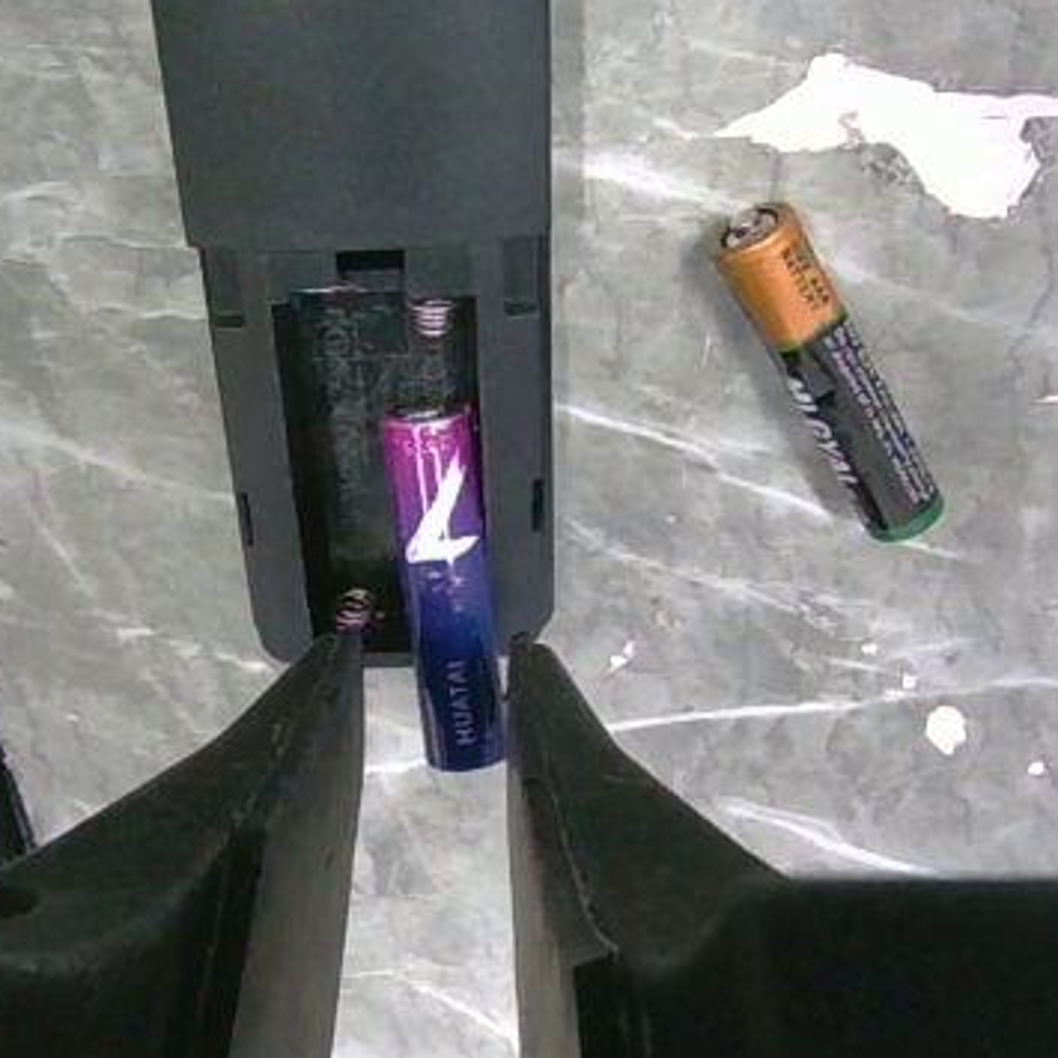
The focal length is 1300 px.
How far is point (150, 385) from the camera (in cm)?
15.6
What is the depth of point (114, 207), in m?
0.145
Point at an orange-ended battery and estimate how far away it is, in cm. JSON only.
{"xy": [767, 257], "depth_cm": 13.5}
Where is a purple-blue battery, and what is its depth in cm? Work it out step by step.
Location: (433, 469)
Opposite edges: (425, 412), (472, 767)
Apparent span = √((472 − 425)² + (767 − 412)²) = 358 px
True span ≈ 4.3 cm
Distance from the camera = focal length × true span / apparent span = 1300 × 4.3 / 358 = 15.6 cm
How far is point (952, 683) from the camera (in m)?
0.174
